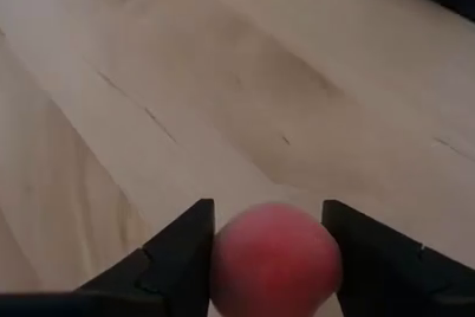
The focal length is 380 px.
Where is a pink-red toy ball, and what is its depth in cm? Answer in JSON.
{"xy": [275, 270], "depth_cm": 8.7}
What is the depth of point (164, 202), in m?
0.15
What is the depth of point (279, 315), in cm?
8.7
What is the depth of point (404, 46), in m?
0.16
